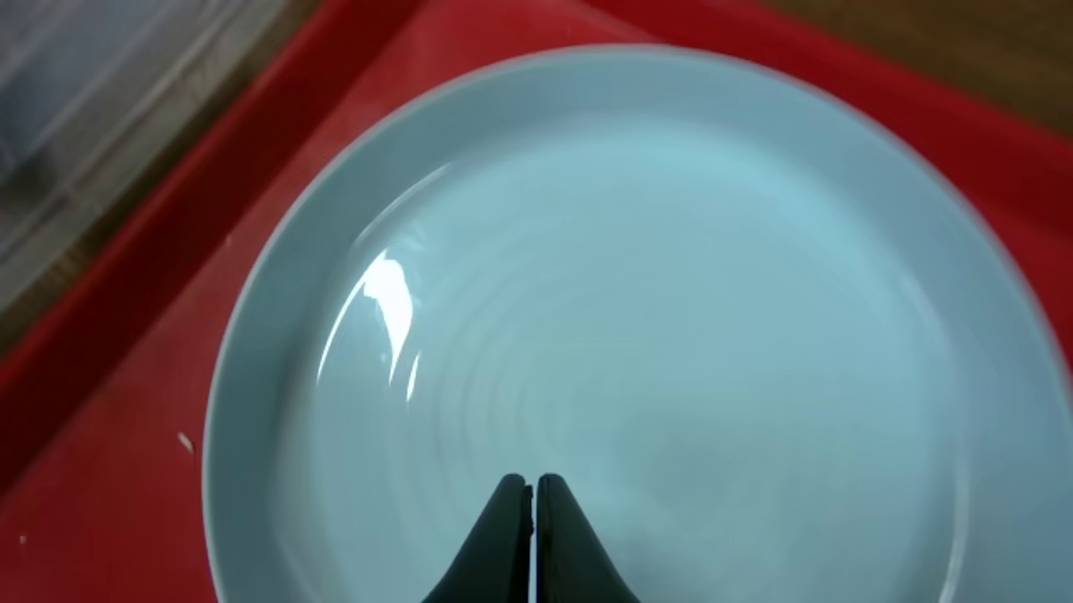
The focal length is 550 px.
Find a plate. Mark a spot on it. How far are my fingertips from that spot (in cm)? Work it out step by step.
Where the fingertips would meet: pixel (530, 499), depth ≈ 9.5 cm
Plate: pixel (627, 278), depth ≈ 14.6 cm
Forward = object depth - fingertip depth = 14.6 - 9.5 = 5.1 cm
Right of the fingertips ≈ 2.6 cm
Down from the fingertips ≈ -4.1 cm
Total distance = sqrt(forward^2 + right^2 + down^2) = sqrt(5.1^2 + 2.6^2 + (-4.1)^2) = 7.0 cm
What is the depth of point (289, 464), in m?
0.131
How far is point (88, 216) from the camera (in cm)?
16.3
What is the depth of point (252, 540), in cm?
12.0
